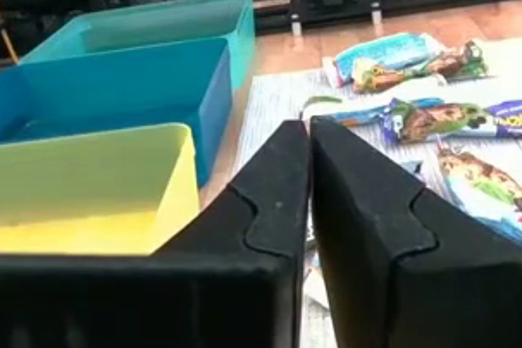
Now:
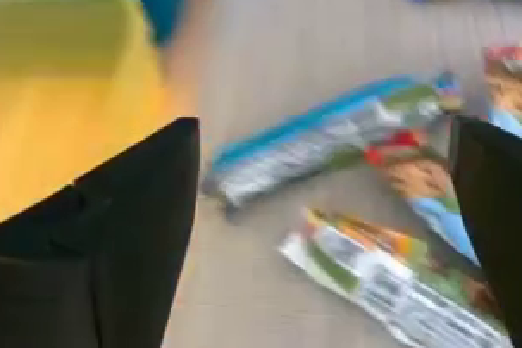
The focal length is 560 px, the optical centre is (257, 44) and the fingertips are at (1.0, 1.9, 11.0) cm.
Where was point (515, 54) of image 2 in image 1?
[460, 148]
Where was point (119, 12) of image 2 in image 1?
[176, 141]
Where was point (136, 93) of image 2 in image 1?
[183, 206]
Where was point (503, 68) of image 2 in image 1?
[451, 152]
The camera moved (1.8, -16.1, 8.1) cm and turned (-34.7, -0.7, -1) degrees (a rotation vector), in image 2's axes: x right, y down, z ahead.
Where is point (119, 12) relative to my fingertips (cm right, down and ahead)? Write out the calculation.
Same point in image 1: (176, 141)
Lens distortion: small
Corrected for the turn = (176, 141) rotated by (34.7, 0.7, 1) degrees = (178, -217)
Disparity in y = -217 − 12 = -229 px
Pixels from centre = -217 − 44 = -261 px
Depth = (focal length × move down − pixels from centre × move ahead) ÷ disparity = (560 × (-16.1) − (-261) × 8.1) ÷ (-229) = (-9016 − (-2114.1)) ÷ (-229) = -6901.9 ÷ (-229) = 30.1 cm
Right of the camera = (x − centre x) × depth ÷ focal length = (119 − 257) × 30.1 ÷ 560 = -7.4 cm
Down from the camera = (y − centre y) × depth ÷ focal length = (12 − 44) × 30.1 ÷ 560 = -1.7 cm
Offset = (right, down, depth) − fingertips = (-7.4, -1.7, 30.1) − (1.0, 1.9, 11.0) = (-8.4, -3.6, 19.1) cm
Between the fingers? no
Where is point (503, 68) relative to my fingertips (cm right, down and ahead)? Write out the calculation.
Same point in image 1: (451, 152)
Lens distortion: small
Corrected for the turn = (451, 152) rotated by (34.7, 0.7, 1) degrees = (474, -199)
Disparity in y = -199 − 68 = -267 px
Pixels from centre = -199 − 44 = -243 px
Depth = (focal length × move down − pixels from centre × move ahead) ÷ disparity = (560 × (-16.1) − (-243) × 8.1) ÷ (-267) = (-9016 − (-1968.3)) ÷ (-267) = -7047.7 ÷ (-267) = 26.4 cm
Right of the camera = (x − centre x) × depth ÷ focal length = (503 − 257) × 26.4 ÷ 560 = 11.6 cm
Down from the camera = (y − centre y) × depth ÷ focal length = (68 − 44) × 26.4 ÷ 560 = 1.1 cm
Offset = (right, down, depth) − fingertips = (11.6, 1.1, 26.4) − (1.0, 1.9, 11.0) = (10.6, -0.8, 15.4) cm
Between the fingers? no
